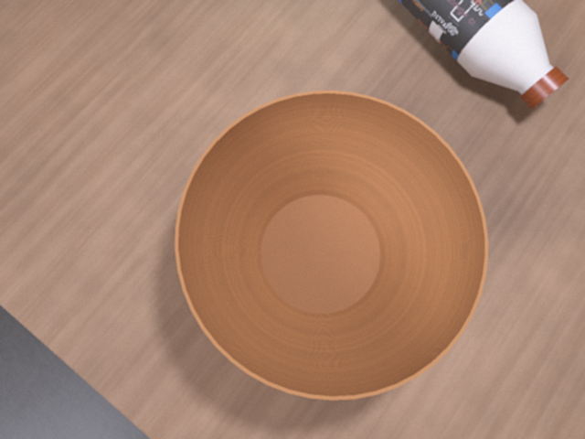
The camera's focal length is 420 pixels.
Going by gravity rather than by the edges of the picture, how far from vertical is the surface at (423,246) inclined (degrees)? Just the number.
34

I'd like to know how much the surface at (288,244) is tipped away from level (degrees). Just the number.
0

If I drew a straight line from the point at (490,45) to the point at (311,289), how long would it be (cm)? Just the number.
21.4

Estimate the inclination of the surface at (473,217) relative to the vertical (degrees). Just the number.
9

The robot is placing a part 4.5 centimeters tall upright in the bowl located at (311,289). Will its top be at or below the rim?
Yes.

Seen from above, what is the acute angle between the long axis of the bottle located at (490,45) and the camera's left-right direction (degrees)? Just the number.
52

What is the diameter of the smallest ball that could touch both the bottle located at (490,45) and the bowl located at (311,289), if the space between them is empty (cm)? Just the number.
10.3

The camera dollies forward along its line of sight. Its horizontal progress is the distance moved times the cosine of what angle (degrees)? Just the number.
77

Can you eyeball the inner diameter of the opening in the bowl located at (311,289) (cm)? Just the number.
16.6

